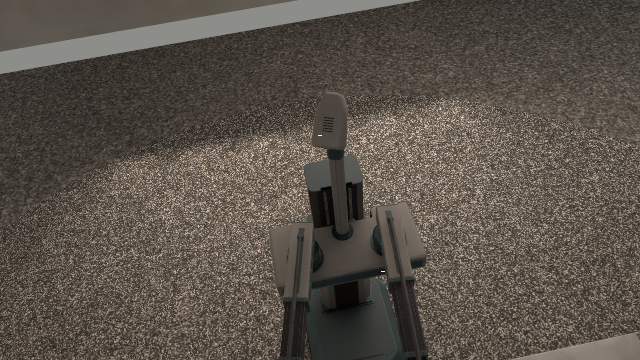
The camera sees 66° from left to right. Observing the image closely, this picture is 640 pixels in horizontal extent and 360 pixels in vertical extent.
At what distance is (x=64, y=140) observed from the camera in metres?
4.089

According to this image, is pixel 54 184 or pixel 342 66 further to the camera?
pixel 342 66

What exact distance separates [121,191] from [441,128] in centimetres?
247.0

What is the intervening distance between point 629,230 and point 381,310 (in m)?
1.736

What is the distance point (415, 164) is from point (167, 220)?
71.59 inches

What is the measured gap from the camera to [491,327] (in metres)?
2.790

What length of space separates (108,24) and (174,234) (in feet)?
9.175

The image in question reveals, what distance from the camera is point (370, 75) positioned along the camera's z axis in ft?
14.120

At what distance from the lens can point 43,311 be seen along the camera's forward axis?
308.7cm

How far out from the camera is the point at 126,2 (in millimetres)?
4883

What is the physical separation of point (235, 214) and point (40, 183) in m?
1.610

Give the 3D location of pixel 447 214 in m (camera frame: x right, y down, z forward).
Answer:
(0.853, 0.231, 3.305)

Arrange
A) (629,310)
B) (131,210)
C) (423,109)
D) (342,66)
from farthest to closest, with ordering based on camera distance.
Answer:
(342,66) → (423,109) → (131,210) → (629,310)

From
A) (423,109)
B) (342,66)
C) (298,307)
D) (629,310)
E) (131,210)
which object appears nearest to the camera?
(298,307)

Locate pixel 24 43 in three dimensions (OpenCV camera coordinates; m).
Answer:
(-2.998, -1.385, 5.009)

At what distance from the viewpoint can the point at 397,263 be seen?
5.612 feet

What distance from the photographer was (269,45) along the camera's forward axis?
185.60 inches

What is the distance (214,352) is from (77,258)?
122.9 cm

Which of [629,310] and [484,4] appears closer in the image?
[629,310]

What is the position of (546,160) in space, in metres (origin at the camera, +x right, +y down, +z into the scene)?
(1.621, -0.140, 3.533)

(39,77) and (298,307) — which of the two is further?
(39,77)

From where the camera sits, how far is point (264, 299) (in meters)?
3.016

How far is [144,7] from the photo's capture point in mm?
4954
